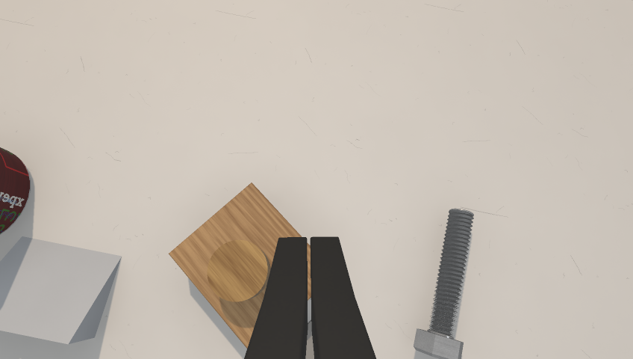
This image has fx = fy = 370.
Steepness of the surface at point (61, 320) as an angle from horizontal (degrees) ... 28°
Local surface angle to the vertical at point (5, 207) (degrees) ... 0°
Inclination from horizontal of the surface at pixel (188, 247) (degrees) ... 0°
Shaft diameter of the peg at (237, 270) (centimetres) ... 3.1 centimeters
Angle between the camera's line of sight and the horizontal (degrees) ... 74°
